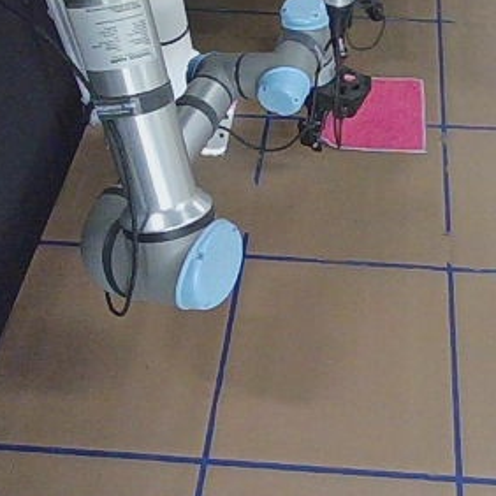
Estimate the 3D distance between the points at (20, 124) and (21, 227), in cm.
21.8
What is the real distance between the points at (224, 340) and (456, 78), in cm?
87.5
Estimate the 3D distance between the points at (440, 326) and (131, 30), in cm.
72.8
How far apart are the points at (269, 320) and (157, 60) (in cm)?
57.2
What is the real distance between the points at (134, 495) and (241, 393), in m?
0.227
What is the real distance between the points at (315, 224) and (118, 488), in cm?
60.7
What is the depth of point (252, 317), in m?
1.177
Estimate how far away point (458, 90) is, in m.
1.546
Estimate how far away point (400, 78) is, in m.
1.563
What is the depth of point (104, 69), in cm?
67.9
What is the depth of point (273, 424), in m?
1.061
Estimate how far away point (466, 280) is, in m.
1.223
